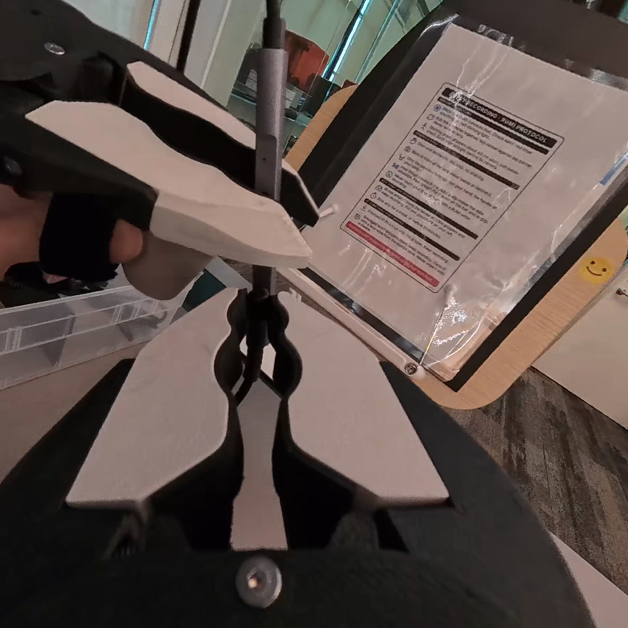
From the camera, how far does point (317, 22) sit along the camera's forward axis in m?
4.358

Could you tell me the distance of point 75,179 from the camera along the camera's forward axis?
9.3 centimetres

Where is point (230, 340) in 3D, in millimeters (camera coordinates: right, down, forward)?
(-24, 7, 101)

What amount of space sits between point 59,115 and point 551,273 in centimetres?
40.8

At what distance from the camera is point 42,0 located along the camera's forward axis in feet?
0.405

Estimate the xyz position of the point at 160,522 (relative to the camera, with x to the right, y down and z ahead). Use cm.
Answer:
(-2.5, 3.3, 5.7)

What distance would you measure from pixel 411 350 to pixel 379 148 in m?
0.221

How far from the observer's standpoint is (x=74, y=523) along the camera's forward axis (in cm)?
5.6

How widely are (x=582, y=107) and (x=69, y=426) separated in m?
0.475

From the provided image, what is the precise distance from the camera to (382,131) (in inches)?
17.03

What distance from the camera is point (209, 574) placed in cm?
4.9

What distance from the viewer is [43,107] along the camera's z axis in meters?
0.098

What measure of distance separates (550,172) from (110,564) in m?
0.450

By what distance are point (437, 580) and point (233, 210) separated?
10.1cm

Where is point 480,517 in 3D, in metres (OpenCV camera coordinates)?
(0.026, 0.033, 0.065)

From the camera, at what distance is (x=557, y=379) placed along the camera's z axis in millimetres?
3759

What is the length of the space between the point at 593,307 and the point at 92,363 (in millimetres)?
4049

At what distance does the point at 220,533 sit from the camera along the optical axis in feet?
0.976
